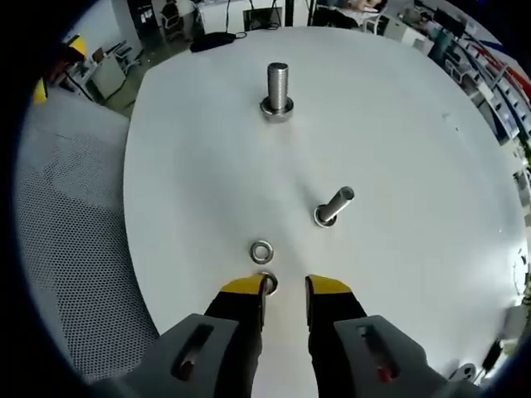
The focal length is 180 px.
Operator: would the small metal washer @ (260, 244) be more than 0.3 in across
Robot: yep
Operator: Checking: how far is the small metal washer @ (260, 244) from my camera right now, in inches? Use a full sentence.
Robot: The small metal washer @ (260, 244) appears at a camera distance of 5.4 in.
